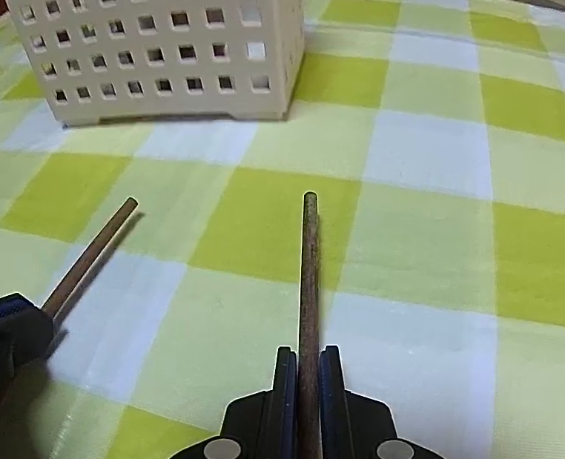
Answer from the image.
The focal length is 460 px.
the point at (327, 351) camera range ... 12.0 centimeters
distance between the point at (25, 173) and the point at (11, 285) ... 8.1 centimeters
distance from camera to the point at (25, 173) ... 22.6 centimeters
